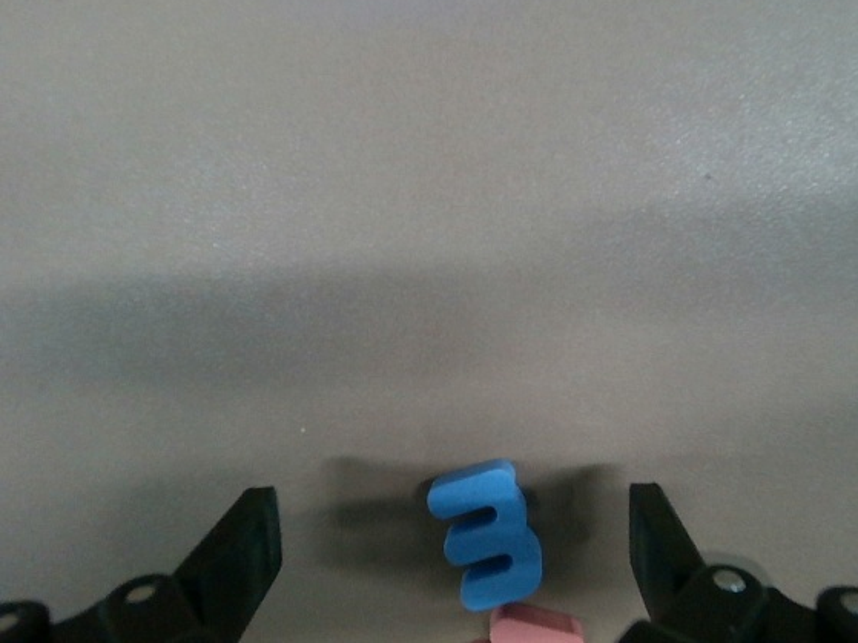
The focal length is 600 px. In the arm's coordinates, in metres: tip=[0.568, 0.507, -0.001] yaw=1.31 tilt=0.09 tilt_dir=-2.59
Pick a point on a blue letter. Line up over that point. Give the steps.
Blue letter: at (487, 536)
Spot straight below the gripper: (455, 493)
Error right in the image ≈ 0.010 m
Error up in the image ≈ -0.009 m
Image right, in the arm's axes = (cos(yaw), sin(yaw)) = (cos(1.31), sin(1.31)) = (0.258, 0.966)
Image up, in the arm's axes = (-sin(yaw), cos(yaw)) = (-0.966, 0.258)
Move = error right × image right + error up × image up = 0.010 × (0.258, 0.966) + (-0.009) × (-0.966, 0.258) = (0.011, 0.007) m
Target = tip + move = (0.568, 0.507) + (0.011, 0.007) = (0.579, 0.514) m
Distance to move = √(0.011² + 0.007²) = 0.013 m
Lined up before moving (within 0.02 m)? 0.013 < 0.02, so yes
